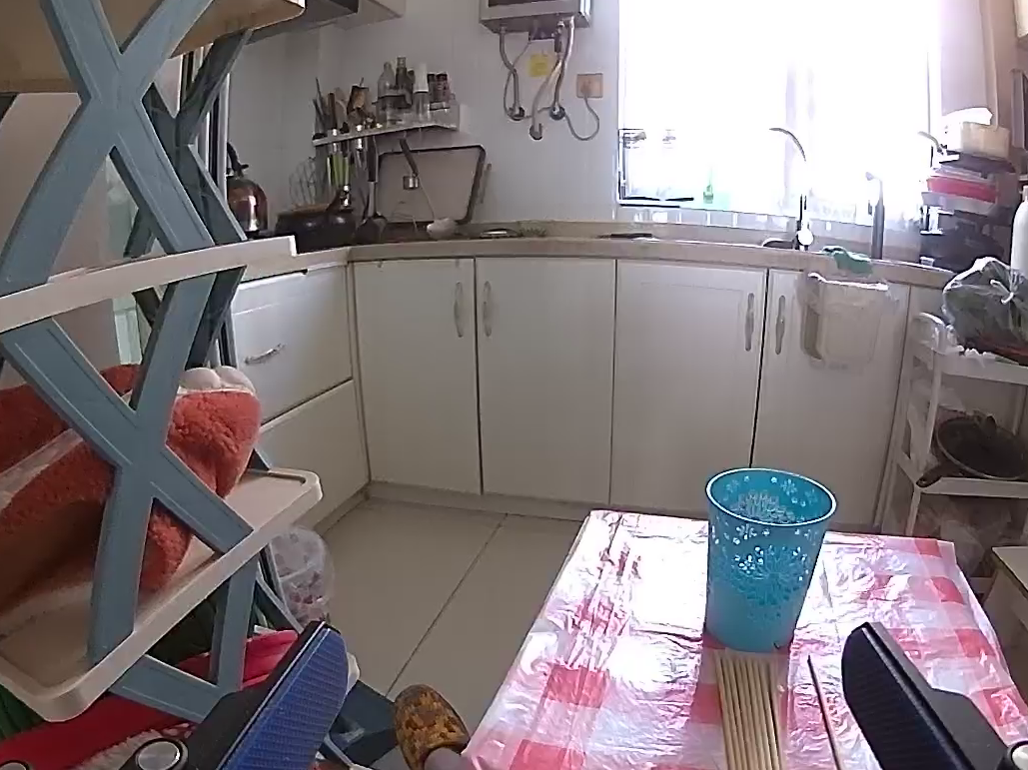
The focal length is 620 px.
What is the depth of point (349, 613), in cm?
133.1
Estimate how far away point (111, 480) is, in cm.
21.7
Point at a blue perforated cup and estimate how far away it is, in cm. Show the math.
Pixel: (758, 591)
Endpoints: (709, 559), (817, 560)
Size in pixels = √((817 - 709)² + (560 - 559)²) = 108 px
Real size ≈ 10.7 cm
Distance from the camera = focal length · real size / size in pixels = 620 · 10.7 / 108 = 61.4 cm
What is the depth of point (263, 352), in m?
1.272
